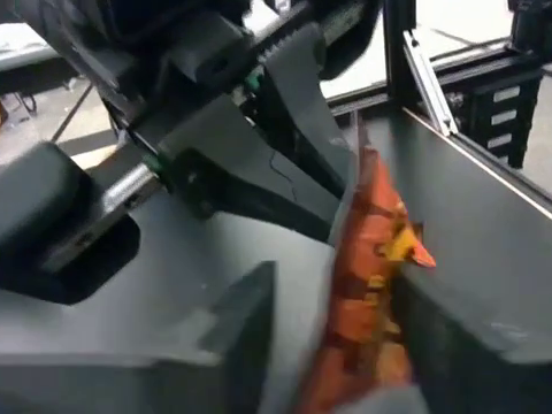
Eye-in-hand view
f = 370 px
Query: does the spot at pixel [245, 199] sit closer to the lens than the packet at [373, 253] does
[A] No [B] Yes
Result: [A]
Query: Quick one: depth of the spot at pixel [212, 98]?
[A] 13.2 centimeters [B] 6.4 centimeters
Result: [A]
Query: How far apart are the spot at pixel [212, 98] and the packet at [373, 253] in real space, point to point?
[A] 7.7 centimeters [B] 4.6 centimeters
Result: [A]
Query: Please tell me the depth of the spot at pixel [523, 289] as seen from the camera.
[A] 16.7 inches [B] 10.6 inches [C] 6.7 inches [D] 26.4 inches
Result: [B]
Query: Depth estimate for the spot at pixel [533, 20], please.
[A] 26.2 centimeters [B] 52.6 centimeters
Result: [B]
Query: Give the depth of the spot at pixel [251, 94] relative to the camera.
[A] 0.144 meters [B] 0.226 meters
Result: [A]
